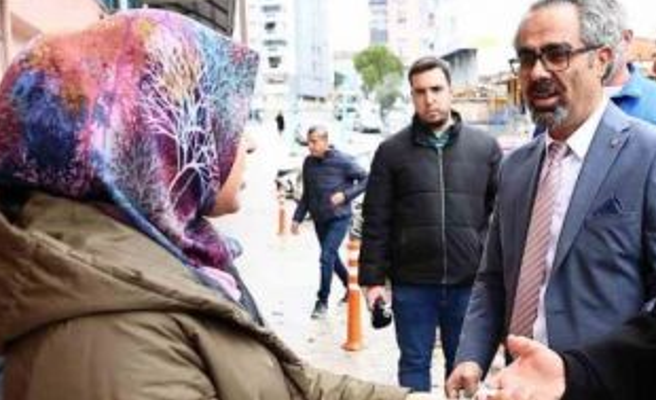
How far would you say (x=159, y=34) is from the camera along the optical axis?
1.27 meters

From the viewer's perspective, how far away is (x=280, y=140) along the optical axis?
33927 mm

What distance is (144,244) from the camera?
4.04 feet

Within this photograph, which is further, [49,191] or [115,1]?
[115,1]

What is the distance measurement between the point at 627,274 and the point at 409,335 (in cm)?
207

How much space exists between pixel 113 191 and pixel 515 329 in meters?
1.68

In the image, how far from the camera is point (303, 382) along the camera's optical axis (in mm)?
1360

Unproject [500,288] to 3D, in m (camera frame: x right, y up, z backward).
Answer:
(0.63, -0.32, -2.70)

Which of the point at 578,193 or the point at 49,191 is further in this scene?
the point at 578,193

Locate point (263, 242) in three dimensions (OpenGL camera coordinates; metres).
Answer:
(-0.96, -0.68, -12.43)

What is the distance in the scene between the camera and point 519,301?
98.0 inches

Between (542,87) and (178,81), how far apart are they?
1493 millimetres

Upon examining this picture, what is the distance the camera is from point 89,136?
119 centimetres

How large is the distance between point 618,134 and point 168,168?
156 centimetres

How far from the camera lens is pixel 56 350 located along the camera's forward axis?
1155 millimetres

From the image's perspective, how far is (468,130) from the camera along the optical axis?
13.7 feet

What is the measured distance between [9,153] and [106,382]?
15.2 inches

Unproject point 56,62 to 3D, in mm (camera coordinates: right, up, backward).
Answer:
(-396, 204, -1226)

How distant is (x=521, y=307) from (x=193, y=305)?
1.59m

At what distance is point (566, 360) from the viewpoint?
177cm

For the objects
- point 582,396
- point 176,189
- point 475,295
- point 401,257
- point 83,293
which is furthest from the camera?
point 401,257

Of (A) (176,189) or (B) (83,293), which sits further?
(A) (176,189)

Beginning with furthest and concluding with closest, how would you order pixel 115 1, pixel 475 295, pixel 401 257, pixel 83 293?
pixel 115 1 > pixel 401 257 > pixel 475 295 > pixel 83 293
